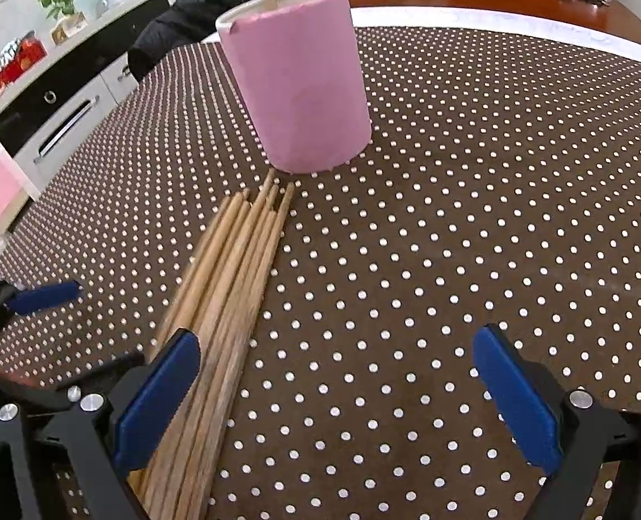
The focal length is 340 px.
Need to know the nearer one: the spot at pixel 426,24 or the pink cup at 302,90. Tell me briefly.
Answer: Pretty sure it's the pink cup at 302,90.
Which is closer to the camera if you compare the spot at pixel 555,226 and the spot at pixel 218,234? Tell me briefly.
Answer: Should be the spot at pixel 555,226.
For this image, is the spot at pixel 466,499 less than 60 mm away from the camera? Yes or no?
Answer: no
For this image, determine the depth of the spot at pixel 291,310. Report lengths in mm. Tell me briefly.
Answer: Close to 172 mm.
